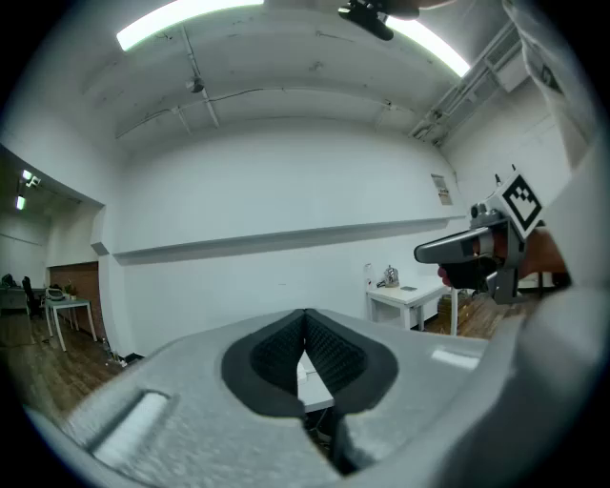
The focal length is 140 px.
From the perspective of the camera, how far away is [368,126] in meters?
1.792

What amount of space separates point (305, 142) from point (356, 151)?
681 mm

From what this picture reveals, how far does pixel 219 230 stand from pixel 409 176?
2509 mm

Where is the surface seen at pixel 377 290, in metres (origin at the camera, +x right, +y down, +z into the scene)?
(0.805, 0.529, 1.408)

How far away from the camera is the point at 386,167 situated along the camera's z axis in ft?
5.445

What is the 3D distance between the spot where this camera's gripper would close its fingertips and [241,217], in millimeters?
1383

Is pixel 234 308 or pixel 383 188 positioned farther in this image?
pixel 383 188

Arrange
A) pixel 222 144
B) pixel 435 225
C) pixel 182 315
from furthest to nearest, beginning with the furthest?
pixel 435 225 → pixel 222 144 → pixel 182 315

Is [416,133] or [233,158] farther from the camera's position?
[416,133]

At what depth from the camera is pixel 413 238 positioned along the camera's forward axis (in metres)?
1.669

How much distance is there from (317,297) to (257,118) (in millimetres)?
2413

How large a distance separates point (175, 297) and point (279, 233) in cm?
139.0

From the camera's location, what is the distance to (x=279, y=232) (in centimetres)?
133.7

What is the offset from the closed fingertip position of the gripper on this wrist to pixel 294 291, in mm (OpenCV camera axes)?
(-91, 449, 1290)

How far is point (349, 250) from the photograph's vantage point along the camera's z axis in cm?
153.7

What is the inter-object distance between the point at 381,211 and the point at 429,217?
85.7 centimetres

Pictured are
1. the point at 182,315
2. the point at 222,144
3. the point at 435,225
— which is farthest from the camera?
the point at 435,225

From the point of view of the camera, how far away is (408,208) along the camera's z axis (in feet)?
5.191

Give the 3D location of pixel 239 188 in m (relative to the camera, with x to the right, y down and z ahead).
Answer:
(-0.659, -0.553, 1.375)

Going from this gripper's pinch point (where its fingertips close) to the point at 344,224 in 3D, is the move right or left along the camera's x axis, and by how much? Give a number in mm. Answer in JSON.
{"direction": "right", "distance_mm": 411}

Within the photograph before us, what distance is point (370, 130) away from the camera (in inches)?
69.96

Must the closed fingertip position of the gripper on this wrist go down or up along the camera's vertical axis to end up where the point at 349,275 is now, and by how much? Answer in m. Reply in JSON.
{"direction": "down", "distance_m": 0.320}

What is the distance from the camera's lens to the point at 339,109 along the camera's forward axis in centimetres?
156.9

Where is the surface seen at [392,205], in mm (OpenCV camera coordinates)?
(1074, -435, 1551)

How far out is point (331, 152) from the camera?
5.208 feet

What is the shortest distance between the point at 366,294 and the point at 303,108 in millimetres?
2503

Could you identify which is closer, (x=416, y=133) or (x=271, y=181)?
(x=271, y=181)
